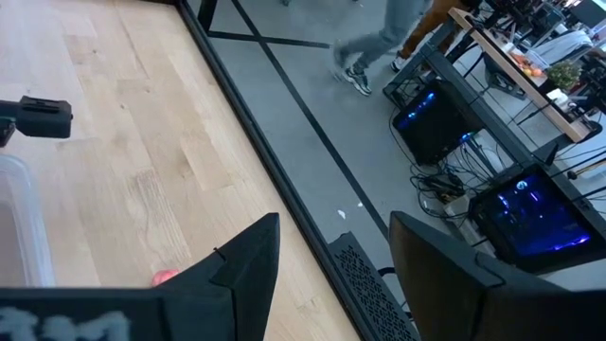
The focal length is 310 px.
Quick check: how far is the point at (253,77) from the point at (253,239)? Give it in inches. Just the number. 81.2
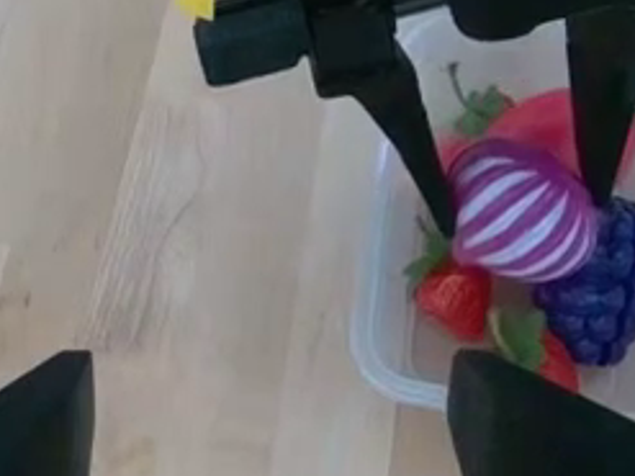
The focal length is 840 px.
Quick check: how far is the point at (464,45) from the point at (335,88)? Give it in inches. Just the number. 5.6
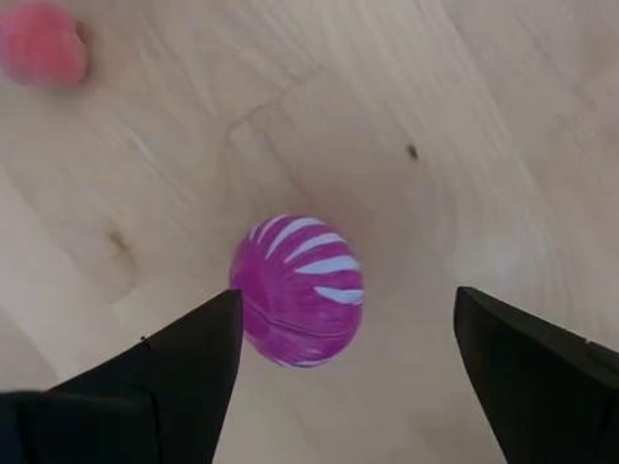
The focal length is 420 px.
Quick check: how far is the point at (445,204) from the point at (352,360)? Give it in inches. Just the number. 3.2
